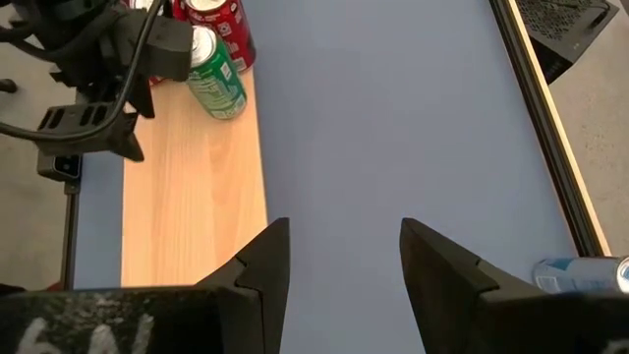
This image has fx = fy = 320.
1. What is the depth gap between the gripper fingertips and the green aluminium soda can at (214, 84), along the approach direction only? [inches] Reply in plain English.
Along where the gripper points, the separation between its tips and the green aluminium soda can at (214, 84) is 12.0 inches.
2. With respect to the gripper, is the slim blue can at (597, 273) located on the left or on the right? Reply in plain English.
Relative to the gripper, the slim blue can at (597, 273) is on the right.
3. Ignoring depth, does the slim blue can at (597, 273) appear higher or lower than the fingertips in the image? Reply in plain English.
In the image, the slim blue can at (597, 273) appears lower than the fingertips.
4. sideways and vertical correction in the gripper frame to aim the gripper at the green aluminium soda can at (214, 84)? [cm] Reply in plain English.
The in-plane displacement from the gripper axis to the green aluminium soda can at (214, 84) amounts to 13.9 centimetres to the left and 2.8 centimetres up.
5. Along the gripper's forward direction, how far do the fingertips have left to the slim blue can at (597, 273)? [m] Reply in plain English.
Along where the gripper points, the separation between its tips and the slim blue can at (597, 273) is 0.189 metres.
